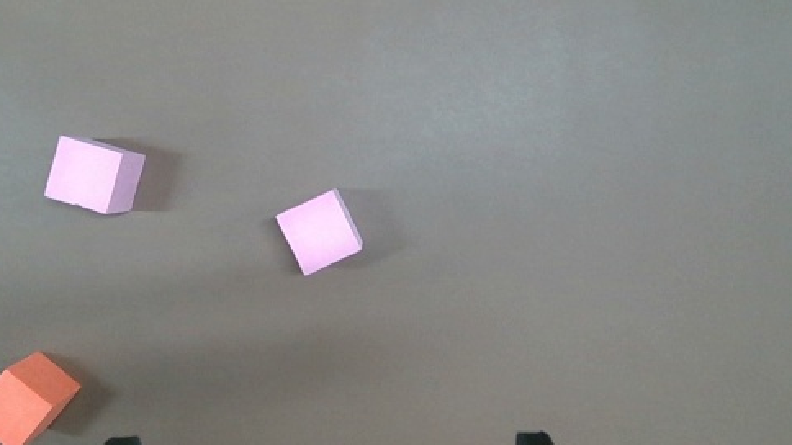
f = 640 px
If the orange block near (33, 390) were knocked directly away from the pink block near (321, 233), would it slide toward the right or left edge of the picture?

left

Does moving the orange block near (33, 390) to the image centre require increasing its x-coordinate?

yes

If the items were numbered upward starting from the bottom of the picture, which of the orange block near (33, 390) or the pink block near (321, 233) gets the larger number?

the pink block

